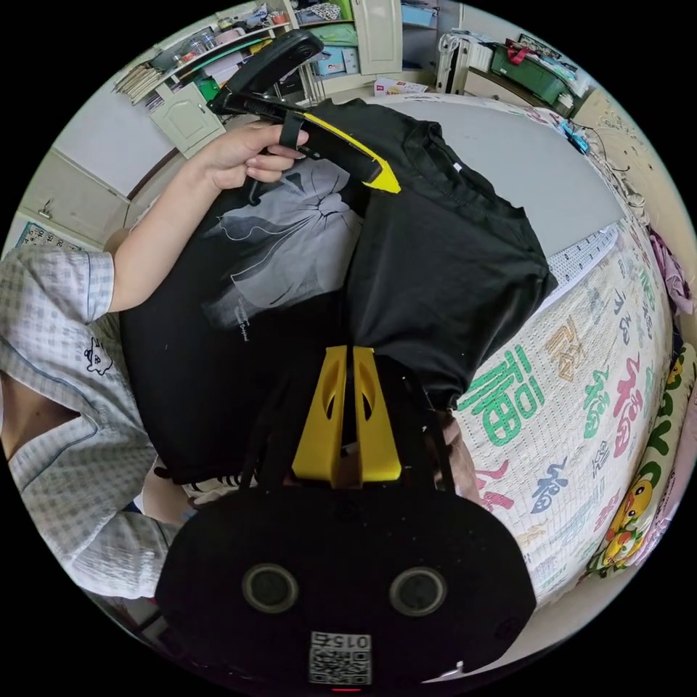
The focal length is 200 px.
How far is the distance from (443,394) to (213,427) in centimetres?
30.5

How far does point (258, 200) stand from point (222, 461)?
15.06 inches

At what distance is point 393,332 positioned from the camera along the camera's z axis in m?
0.221

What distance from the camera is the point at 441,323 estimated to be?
8.66 inches

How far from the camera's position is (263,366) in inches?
9.14

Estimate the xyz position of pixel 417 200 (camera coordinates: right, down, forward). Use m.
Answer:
(0.092, -0.202, 0.215)

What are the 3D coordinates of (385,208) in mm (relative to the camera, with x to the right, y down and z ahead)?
(47, -182, 214)

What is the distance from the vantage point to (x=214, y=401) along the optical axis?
0.240 m

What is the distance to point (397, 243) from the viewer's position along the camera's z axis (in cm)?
21.8

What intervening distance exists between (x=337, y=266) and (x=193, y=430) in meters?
0.316

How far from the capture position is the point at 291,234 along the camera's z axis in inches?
9.11

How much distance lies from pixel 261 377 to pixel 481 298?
0.285 metres

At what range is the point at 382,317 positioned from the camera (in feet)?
0.722

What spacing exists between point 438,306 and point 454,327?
0.104ft

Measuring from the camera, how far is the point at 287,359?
9.01 inches

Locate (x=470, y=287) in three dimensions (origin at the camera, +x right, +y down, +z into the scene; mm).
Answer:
(151, -82, 215)

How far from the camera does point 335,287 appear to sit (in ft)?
0.749

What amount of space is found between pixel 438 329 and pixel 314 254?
0.566 ft
